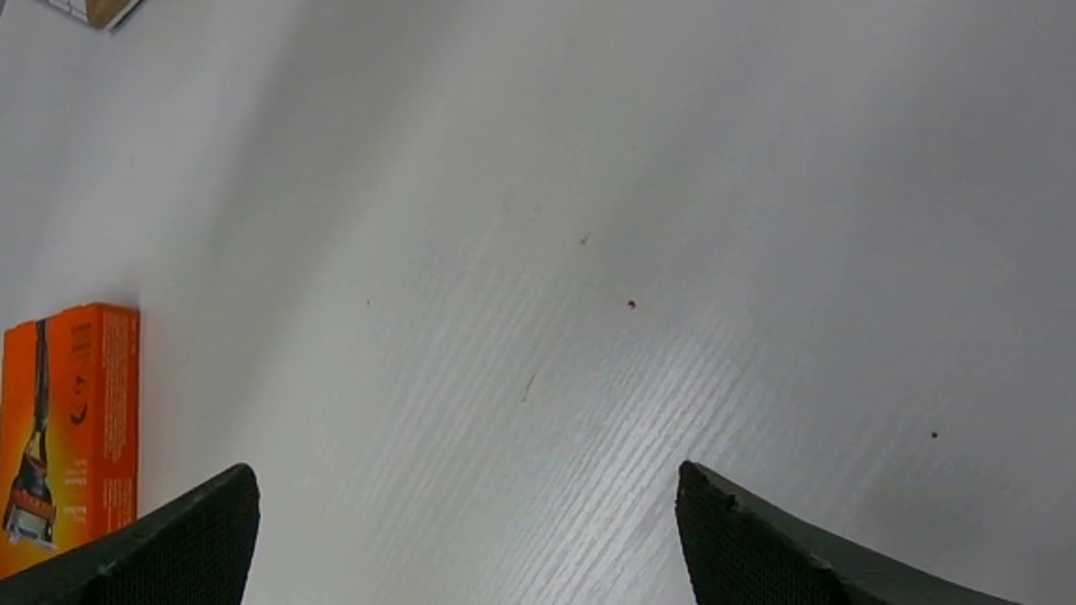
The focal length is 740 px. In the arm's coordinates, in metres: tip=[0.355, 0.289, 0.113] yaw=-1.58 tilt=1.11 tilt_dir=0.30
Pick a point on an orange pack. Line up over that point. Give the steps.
Orange pack: pixel (70, 364)
Where the gripper would land: (638, 490)
Error right in the picture ≈ -0.301 m
Error up in the picture ≈ 0.070 m
Picture right, in the arm's axes = (cos(yaw), sin(yaw)) = (cos(-1.58), sin(-1.58)) = (-0.009, -1.000)
Picture up, in the arm's axes = (-sin(yaw), cos(yaw)) = (1.000, -0.009)
Move = error right × picture right + error up × picture up = -0.301 × (-0.009, -1.000) + 0.070 × (1.000, -0.009) = (0.073, 0.300) m
New position = tip + move = (0.355, 0.289) + (0.073, 0.300) = (0.428, 0.589) m
Distance to move = √(0.073² + 0.300²) = 0.309 m
Lined up already (within 0.02 m)? 0.309 ≥ 0.02, so no
